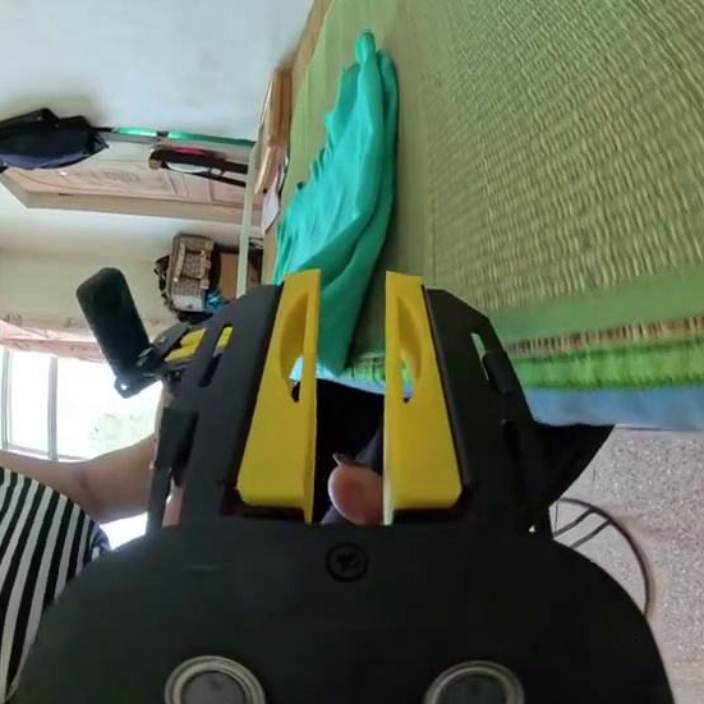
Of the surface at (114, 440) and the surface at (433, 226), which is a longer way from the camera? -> The surface at (114, 440)
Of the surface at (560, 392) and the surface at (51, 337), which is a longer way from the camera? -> The surface at (51, 337)
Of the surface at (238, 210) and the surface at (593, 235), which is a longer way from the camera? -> The surface at (238, 210)
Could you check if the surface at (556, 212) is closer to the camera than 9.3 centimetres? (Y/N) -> N
